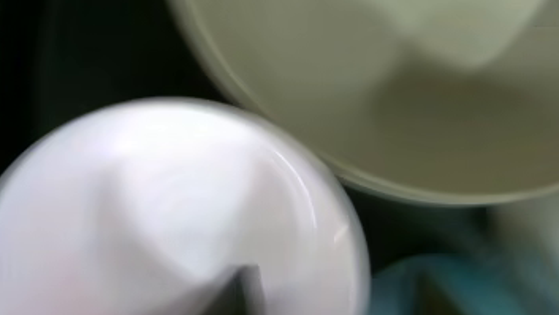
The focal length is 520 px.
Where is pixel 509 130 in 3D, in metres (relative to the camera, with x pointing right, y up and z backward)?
(0.088, 0.010, -0.188)

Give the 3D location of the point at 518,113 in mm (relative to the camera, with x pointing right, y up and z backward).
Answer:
(94, 17, -192)

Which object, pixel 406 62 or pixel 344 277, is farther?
pixel 406 62

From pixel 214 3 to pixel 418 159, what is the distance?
8.8cm

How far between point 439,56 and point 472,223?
0.074m

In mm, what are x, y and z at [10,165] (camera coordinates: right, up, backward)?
(-99, -2, -201)

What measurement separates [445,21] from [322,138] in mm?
76

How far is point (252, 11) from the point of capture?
0.180 m

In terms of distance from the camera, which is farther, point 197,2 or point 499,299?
point 499,299

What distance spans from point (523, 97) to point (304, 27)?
91 mm

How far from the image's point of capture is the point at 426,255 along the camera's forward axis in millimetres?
220

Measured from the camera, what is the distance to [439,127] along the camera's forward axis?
0.194 metres

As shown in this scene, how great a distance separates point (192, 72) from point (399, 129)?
0.084 metres

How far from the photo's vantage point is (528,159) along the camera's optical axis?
0.174m

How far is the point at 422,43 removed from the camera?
0.201m

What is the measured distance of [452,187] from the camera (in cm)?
16.8

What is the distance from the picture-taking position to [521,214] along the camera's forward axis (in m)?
0.191

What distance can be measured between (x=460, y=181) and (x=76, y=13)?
15.5 centimetres

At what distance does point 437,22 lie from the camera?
19.9cm

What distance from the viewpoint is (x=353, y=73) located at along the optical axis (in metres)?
0.199
